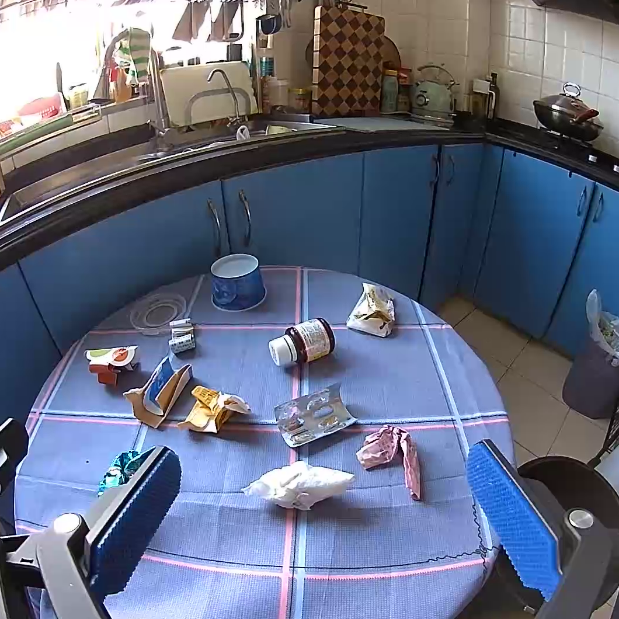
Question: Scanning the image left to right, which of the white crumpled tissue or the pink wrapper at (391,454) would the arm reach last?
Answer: the pink wrapper

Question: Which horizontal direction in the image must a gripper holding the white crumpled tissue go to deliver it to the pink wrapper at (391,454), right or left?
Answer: right

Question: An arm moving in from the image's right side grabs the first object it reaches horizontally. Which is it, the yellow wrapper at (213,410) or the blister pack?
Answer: the blister pack

